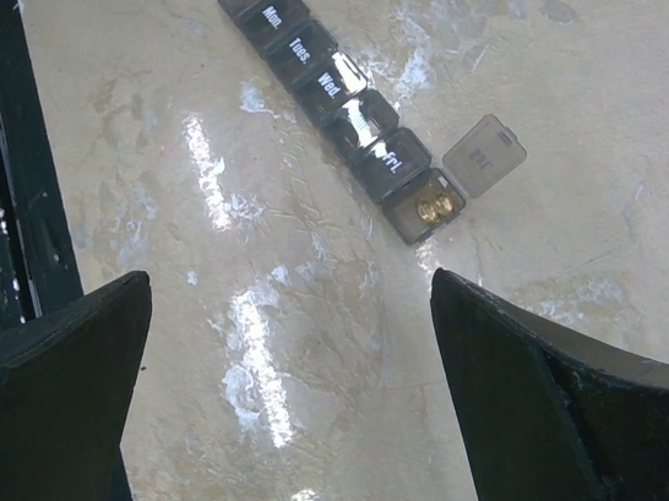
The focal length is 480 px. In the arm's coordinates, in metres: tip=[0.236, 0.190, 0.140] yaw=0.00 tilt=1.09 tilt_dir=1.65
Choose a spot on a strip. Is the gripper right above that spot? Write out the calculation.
Strip: pixel (335, 105)
Going straight down, the gripper lands at: (327, 300)
Error right in the image ≈ 0.008 m
Error up in the image ≈ 0.106 m
Image right, in the arm's axes = (cos(yaw), sin(yaw)) = (cos(0.00), sin(0.00)) = (1.000, 0.000)
Image up, in the arm's axes = (-sin(yaw), cos(yaw)) = (0.000, 1.000)
Move = error right × image right + error up × image up = 0.008 × (1.000, 0.000) + 0.106 × (0.000, 1.000) = (0.008, 0.106) m
New position = tip + move = (0.236, 0.190) + (0.008, 0.106) = (0.244, 0.296) m
Length of the move = √(0.008² + 0.106²) = 0.106 m
Lined up (within 0.02 m)? 0.106 ≥ 0.02, so no
